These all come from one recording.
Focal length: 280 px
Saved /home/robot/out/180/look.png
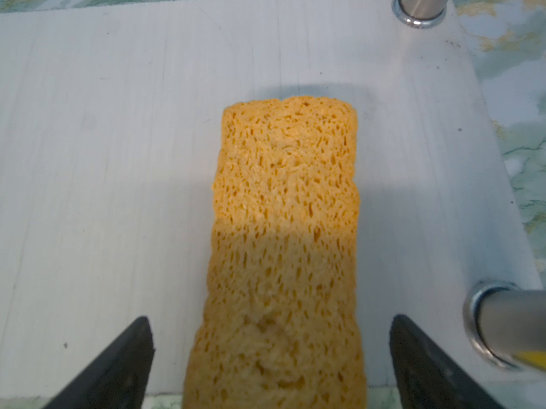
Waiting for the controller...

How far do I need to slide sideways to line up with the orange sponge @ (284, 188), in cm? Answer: Right: 0.7 cm.
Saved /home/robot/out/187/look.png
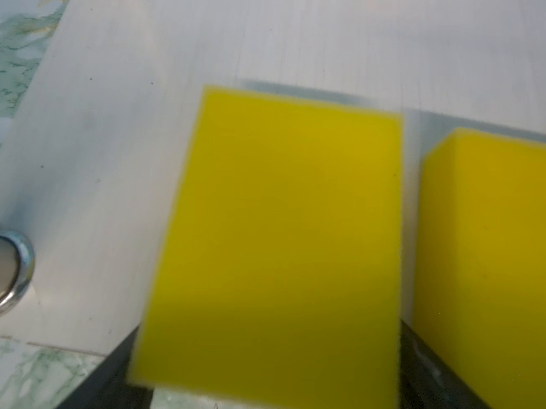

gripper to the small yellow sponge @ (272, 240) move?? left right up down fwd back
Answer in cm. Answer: Right: 0.2 cm, up: 3.5 cm, forward: 0.2 cm.
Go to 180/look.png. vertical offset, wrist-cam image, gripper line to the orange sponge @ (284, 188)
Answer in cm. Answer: Up: 3.6 cm.
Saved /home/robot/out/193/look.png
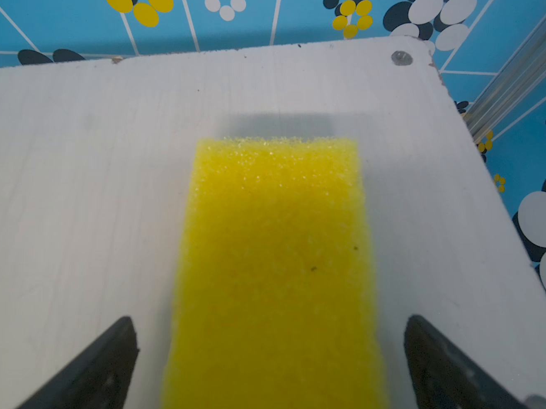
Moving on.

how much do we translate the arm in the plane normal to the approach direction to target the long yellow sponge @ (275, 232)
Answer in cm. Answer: Right: 0.4 cm, up: 2.4 cm.
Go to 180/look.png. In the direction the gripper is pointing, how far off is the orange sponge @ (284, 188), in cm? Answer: 2.7 cm.
